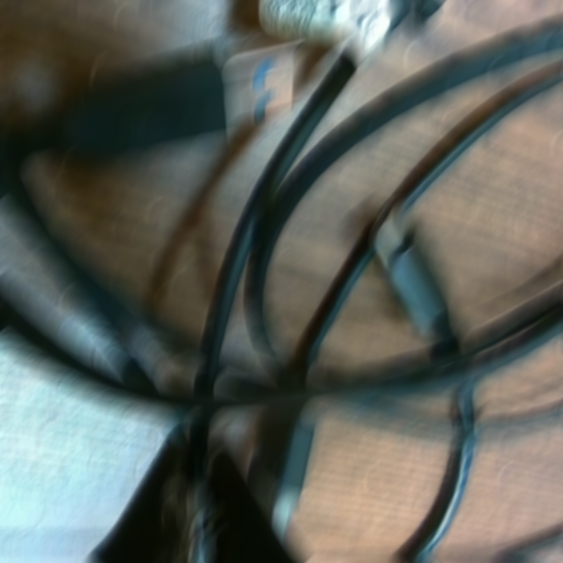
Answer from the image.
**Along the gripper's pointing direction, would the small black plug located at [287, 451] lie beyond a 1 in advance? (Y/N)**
N.

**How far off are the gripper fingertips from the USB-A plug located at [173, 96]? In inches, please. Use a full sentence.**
Measured from the fingertips, the USB-A plug located at [173, 96] is 2.6 in away.

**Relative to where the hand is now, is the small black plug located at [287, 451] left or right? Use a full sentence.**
Compared with the jaws, the small black plug located at [287, 451] is off to the right.

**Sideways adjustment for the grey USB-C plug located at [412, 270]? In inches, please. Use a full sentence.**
I need to move sideways to line up with the grey USB-C plug located at [412, 270], and the move is 1.7 in right.

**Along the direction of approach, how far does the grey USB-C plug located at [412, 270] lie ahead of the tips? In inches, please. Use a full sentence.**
For the fingertips to be even with the grey USB-C plug located at [412, 270], the arm must advance 0.9 in.

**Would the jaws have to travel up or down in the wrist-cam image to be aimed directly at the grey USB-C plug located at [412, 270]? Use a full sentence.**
In my own camera frame, to point at the grey USB-C plug located at [412, 270] I have to go up.

